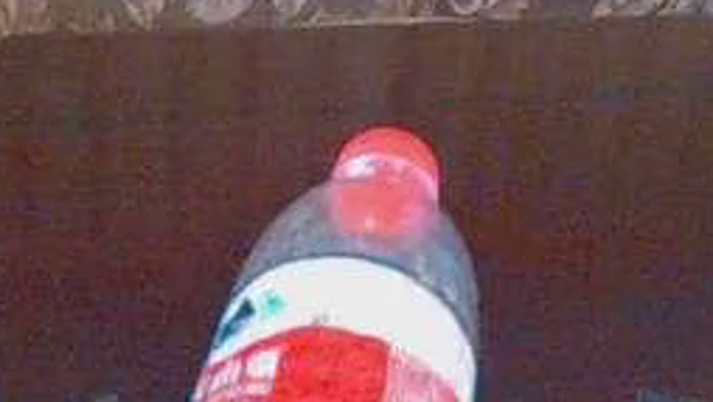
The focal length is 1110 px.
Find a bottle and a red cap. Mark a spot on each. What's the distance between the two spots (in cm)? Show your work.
Bottle: at (335, 389), depth ≈ 22.0 cm
Red cap: at (391, 164), depth ≈ 31.1 cm
Difference across the image ≈ 4.7 cm
Depth difference = 31.1 - 22.0 = 9.1 cm
Total distance = sqrt(difference across the image^2 + depth difference^2) = sqrt(4.7^2 + 9.1^2) = 10.2 cm
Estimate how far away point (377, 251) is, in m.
0.261
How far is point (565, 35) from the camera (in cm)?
50.6
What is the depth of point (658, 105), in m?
0.459
